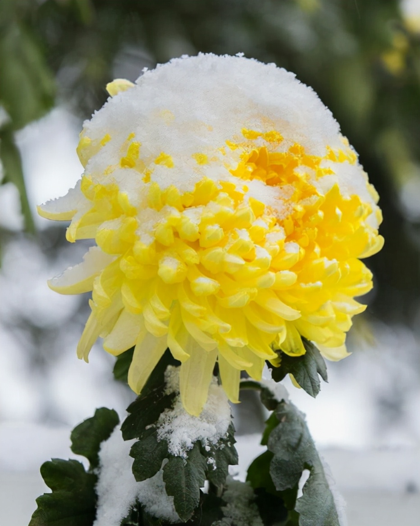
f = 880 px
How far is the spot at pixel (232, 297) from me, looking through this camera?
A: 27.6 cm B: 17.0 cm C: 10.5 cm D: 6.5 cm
A
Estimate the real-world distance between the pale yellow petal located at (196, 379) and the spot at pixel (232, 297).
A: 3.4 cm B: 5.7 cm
A
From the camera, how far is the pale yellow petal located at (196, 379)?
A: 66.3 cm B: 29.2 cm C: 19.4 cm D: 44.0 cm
B
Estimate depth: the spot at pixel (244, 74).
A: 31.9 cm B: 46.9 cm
A
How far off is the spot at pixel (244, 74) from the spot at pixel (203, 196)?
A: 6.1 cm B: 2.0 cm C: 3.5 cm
A
